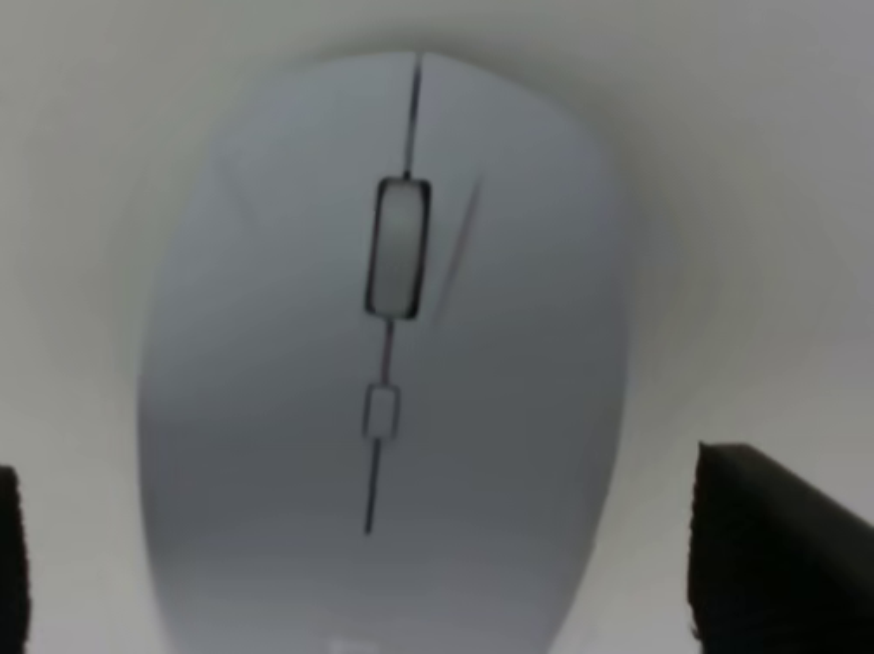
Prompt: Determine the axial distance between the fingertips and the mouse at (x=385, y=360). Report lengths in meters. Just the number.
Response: 0.011

